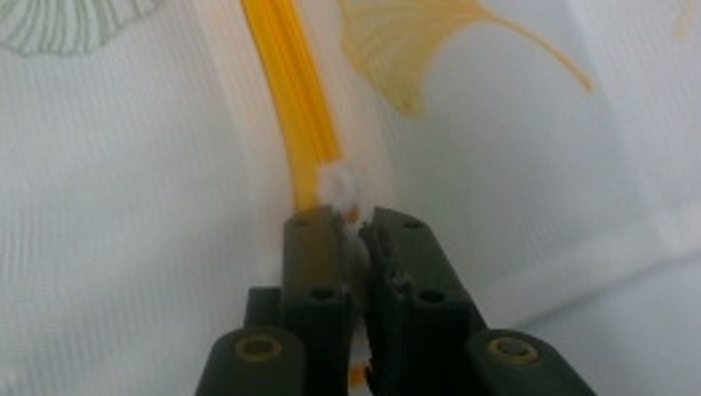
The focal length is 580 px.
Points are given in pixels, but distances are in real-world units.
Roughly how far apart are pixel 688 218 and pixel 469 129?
0.178 ft

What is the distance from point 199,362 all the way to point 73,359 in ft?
0.072

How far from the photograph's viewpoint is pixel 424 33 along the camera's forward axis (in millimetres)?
132

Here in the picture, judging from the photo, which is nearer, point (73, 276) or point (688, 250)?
point (73, 276)

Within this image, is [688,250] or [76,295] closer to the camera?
[76,295]

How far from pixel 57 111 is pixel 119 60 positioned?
15 millimetres

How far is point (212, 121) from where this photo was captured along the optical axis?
10.6cm

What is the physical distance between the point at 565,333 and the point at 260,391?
8.9 cm

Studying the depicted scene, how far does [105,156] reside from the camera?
0.101 metres

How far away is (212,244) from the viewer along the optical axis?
0.103 m

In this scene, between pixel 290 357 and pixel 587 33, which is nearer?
pixel 290 357

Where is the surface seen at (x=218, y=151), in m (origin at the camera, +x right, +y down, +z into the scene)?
(-0.025, -0.009, 0.106)

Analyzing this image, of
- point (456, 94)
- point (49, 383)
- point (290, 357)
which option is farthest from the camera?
point (456, 94)

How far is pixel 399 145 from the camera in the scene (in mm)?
114

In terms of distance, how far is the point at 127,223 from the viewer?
0.100 metres

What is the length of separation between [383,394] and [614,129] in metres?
0.089

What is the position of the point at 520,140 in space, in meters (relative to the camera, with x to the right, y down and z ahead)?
(0.037, -0.012, 0.134)

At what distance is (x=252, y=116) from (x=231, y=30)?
0.017 meters

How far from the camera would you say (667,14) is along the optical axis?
14.3cm

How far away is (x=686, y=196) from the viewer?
0.139 meters

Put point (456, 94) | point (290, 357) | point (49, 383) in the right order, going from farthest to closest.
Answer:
1. point (456, 94)
2. point (49, 383)
3. point (290, 357)

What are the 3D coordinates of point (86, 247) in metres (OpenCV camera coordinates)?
(-0.047, 0.009, 0.098)

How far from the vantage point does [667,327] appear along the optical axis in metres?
0.134
